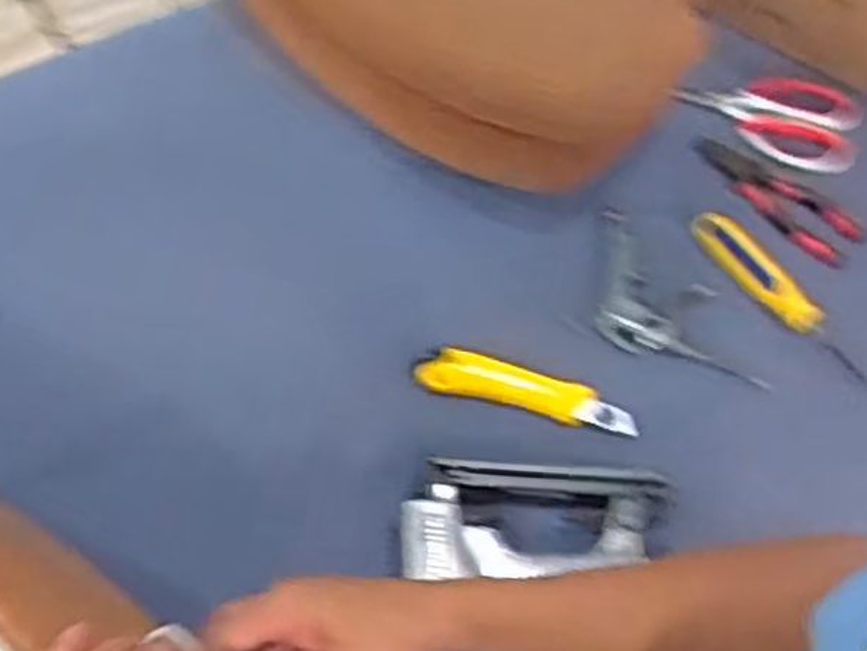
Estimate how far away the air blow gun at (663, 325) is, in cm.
78.0
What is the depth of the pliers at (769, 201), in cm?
82.5
